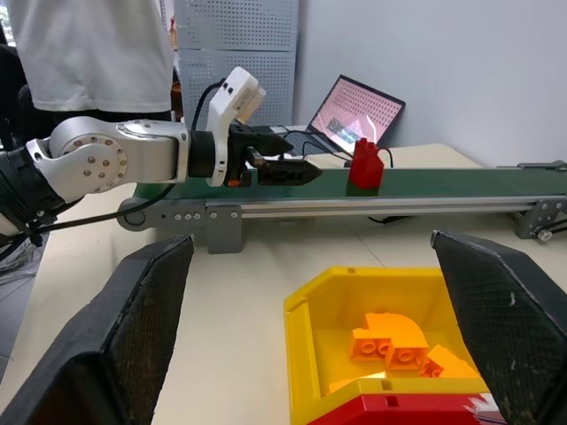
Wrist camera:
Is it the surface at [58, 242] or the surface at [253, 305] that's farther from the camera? The surface at [58, 242]
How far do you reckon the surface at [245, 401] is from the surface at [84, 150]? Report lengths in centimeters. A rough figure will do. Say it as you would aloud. Twenty-four centimetres
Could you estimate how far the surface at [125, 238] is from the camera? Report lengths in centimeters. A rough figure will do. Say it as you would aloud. Forty-five centimetres
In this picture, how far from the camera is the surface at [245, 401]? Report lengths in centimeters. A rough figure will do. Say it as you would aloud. Twenty-eight centimetres
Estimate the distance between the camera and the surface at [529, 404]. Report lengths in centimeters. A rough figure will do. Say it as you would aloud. Six centimetres
